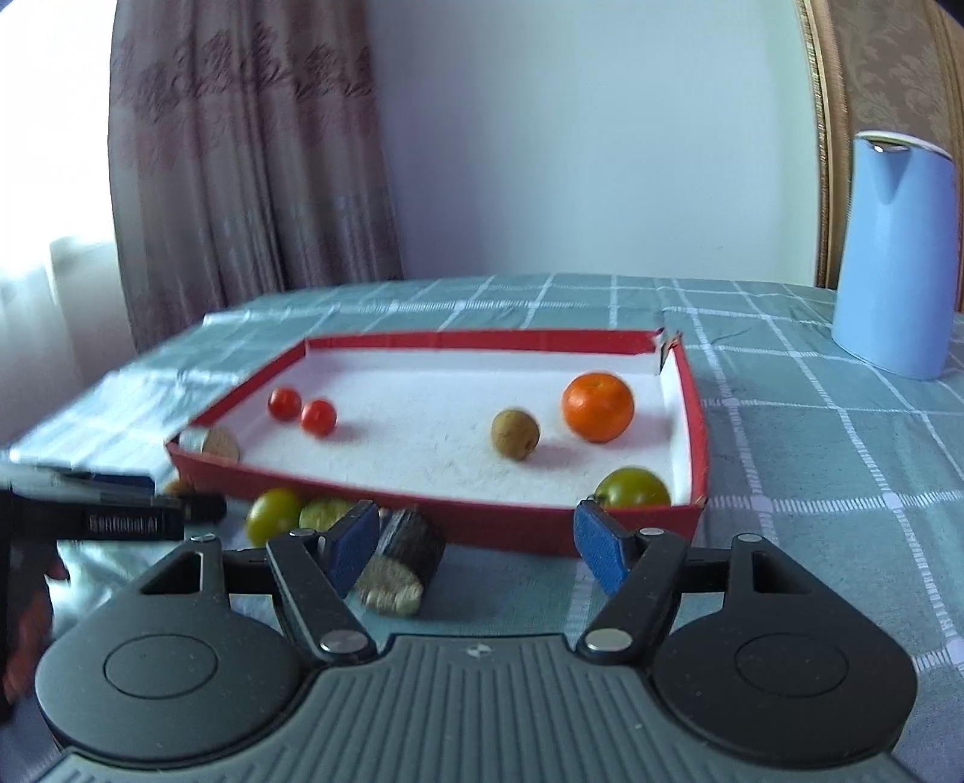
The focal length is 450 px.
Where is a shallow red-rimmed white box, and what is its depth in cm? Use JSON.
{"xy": [416, 400], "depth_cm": 33.6}
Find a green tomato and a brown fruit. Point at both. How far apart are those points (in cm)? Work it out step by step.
Green tomato: pixel (627, 488), depth ≈ 18.2 cm
Brown fruit: pixel (513, 427), depth ≈ 25.0 cm
Difference across the image ≈ 4.9 cm
Depth difference = 25.0 − 18.2 = 6.8 cm
Distance = √(difference across the image² + depth difference²) = √(4.9² + 6.8²) = 8.4 cm
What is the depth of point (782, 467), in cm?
21.8
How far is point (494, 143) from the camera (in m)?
1.10
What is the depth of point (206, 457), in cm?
23.1
